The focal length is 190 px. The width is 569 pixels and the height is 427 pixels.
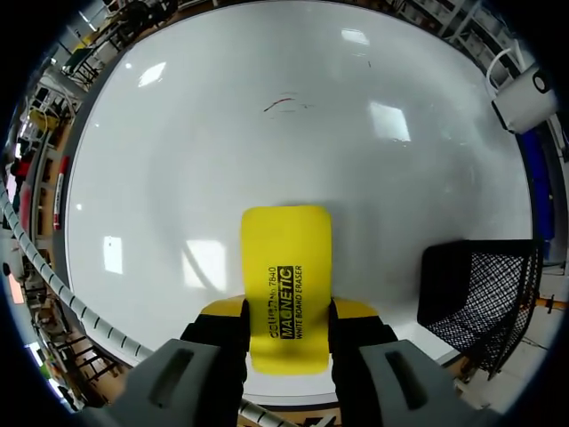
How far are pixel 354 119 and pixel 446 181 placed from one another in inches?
4.24

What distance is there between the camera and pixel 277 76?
139 millimetres

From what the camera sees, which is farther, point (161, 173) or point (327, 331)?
point (161, 173)

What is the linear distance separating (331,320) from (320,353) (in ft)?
0.09

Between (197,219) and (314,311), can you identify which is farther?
(197,219)

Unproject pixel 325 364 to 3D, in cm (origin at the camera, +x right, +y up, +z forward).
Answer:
(2.2, -8.7, 8.5)

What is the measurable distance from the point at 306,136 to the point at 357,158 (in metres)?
0.04

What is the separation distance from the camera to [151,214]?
12.9cm

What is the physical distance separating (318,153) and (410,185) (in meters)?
0.08

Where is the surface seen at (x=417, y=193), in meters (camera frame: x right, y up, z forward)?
(0.107, 0.020, 0.129)

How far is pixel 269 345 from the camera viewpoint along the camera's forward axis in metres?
0.09

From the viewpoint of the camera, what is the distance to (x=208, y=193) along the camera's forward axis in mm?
130

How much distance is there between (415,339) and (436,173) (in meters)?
0.16

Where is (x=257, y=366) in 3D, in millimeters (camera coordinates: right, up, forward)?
(-19, -90, 86)

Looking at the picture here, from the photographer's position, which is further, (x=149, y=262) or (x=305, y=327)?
(x=149, y=262)

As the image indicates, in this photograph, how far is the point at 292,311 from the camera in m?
0.09

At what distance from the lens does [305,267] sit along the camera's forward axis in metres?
0.09

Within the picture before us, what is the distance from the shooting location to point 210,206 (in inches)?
5.10

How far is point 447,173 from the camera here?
13.1 centimetres

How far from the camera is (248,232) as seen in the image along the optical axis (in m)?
0.10

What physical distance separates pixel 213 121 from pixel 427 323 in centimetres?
25.1
